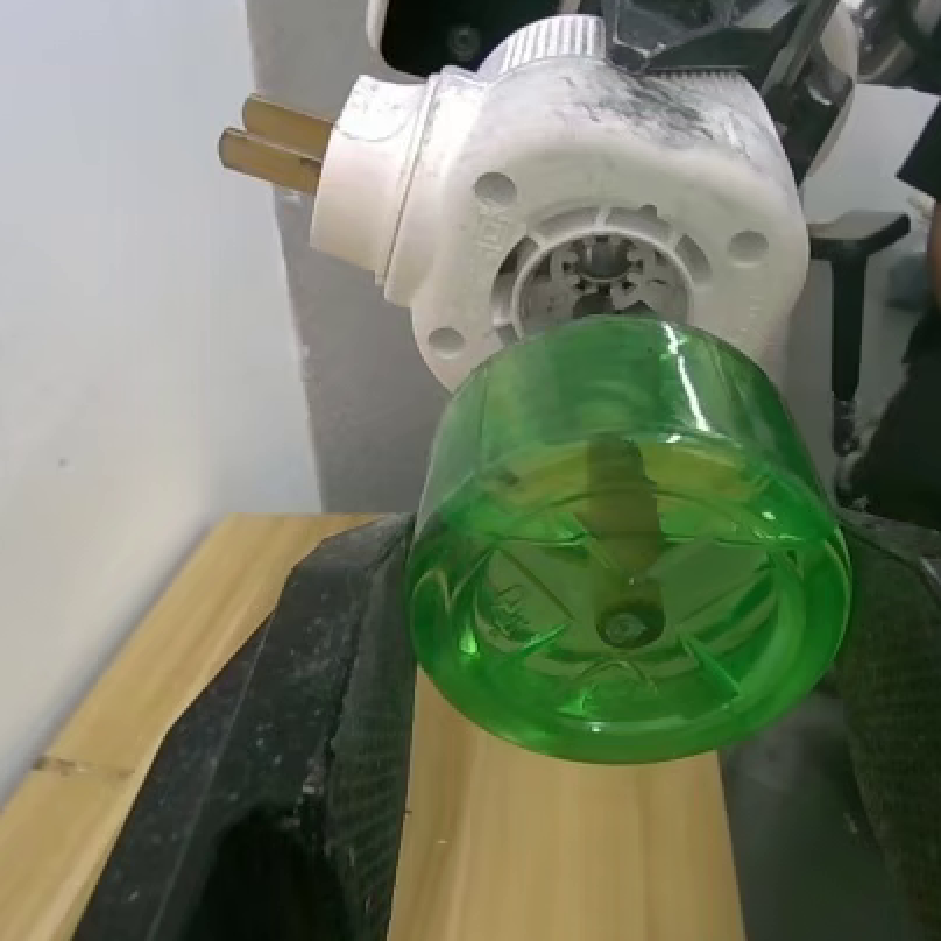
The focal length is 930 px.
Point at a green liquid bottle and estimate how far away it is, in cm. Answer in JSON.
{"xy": [630, 567], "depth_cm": 8.8}
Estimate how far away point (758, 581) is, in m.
0.09
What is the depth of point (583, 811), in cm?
35.3
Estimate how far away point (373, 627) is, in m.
0.08
